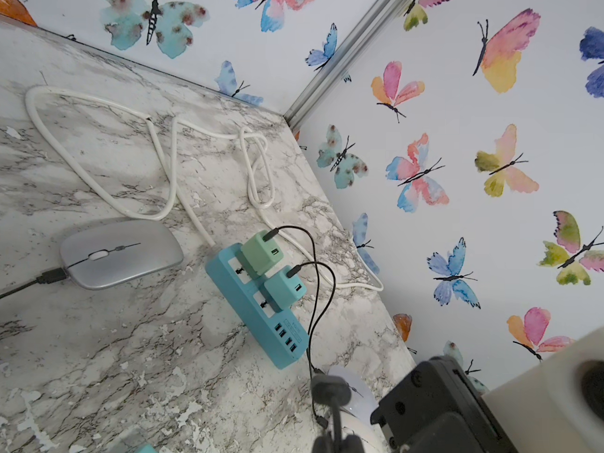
camera range to the silver wireless mouse - 30.3 cm
the silver wireless mouse breadth - 5.7 cm
